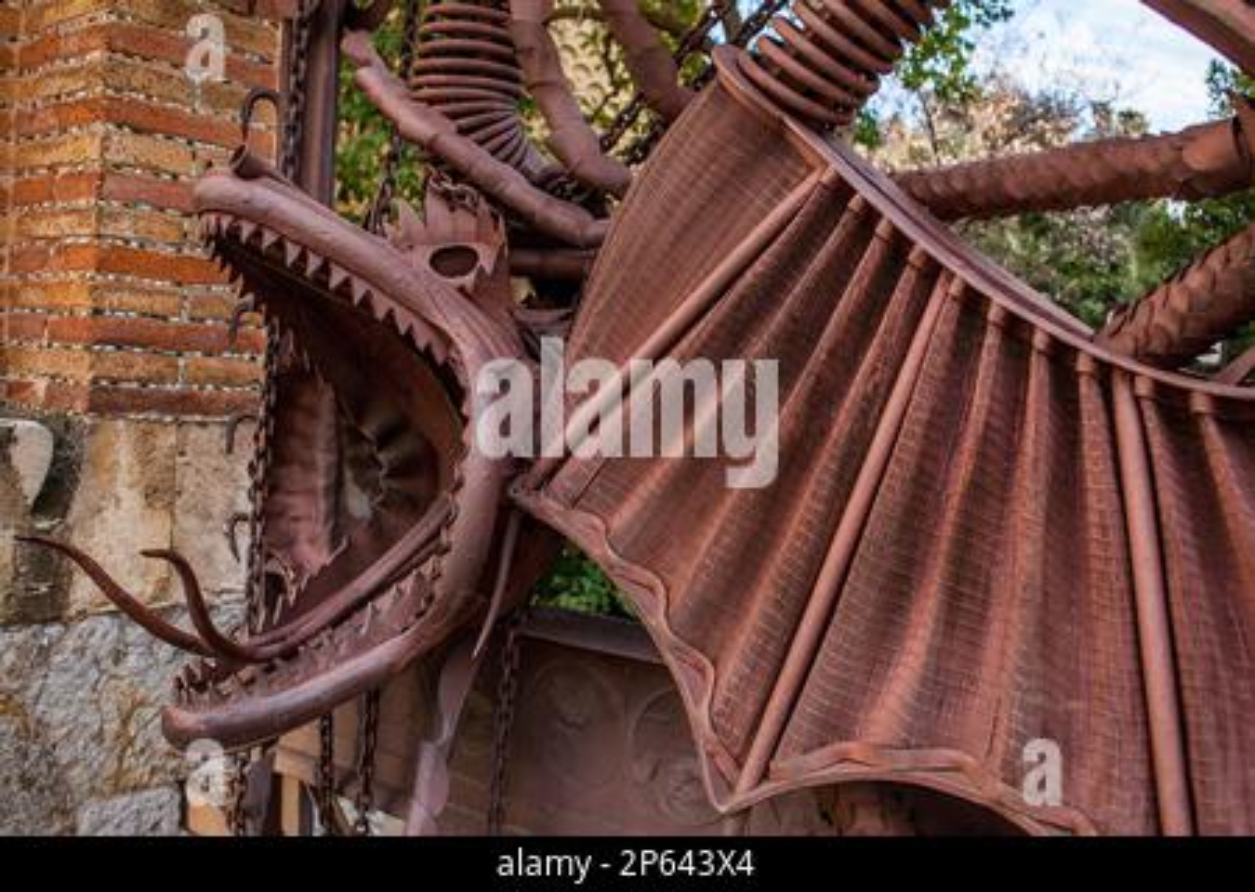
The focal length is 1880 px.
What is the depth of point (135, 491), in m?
4.273
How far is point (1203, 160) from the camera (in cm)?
235.6
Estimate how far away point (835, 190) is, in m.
2.556
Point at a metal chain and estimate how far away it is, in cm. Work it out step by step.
Pixel: (503, 723)
Endpoints: (492, 834), (514, 614)
Apparent span = sqrt((514 - 492)^2 + (834 - 614)^2) = 221 px
Physical span: about 34.0 cm
Depth = focal length * physical span / apparent span = 1880 * 34.0 / 221 = 289.2 cm
